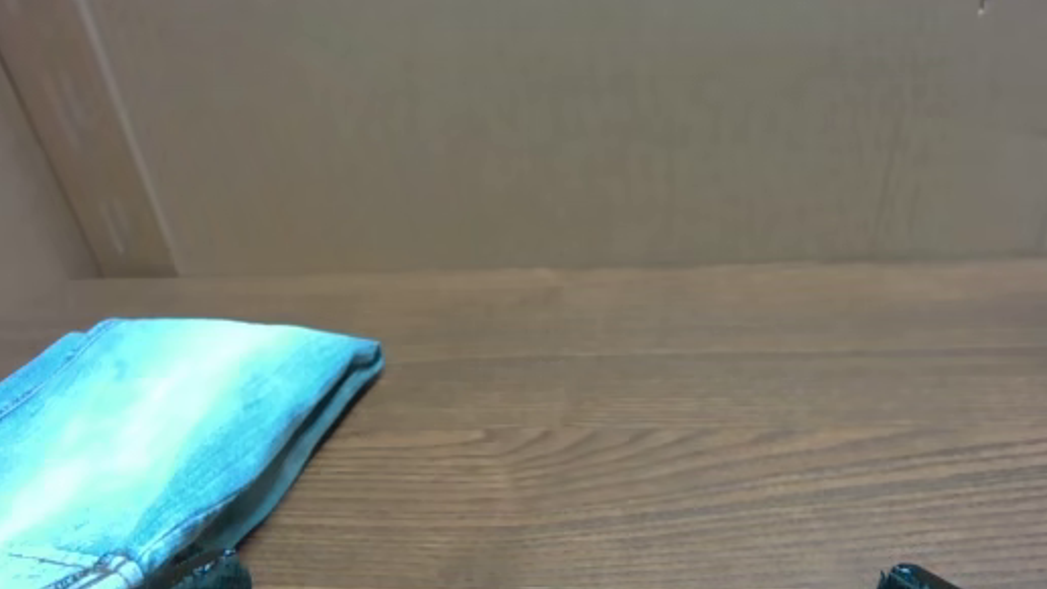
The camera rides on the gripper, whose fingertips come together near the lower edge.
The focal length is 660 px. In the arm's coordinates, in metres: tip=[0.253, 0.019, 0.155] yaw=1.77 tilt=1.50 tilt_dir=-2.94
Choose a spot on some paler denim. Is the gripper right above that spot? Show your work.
Paler denim: pixel (128, 453)
Going straight down, the gripper lands: below the picture
Error right in the picture ≈ -0.229 m
Error up in the picture ≈ 0.197 m
Picture right, in the arm's axes = (cos(yaw), sin(yaw)) = (cos(1.77), sin(1.77)) = (-0.198, 0.980)
Picture up, in the arm's axes = (-sin(yaw), cos(yaw)) = (-0.980, -0.198)
Move = error right × picture right + error up × picture up = -0.229 × (-0.198, 0.980) + 0.197 × (-0.980, -0.198) = (-0.148, -0.263) m
Target = tip + move = (0.253, 0.019) + (-0.148, -0.263) = (0.105, -0.244) m
Distance to move = √((-0.148)² + (-0.263)²) = 0.302 m
Lined up (within 0.02 m)? 0.302 ≥ 0.02, so no
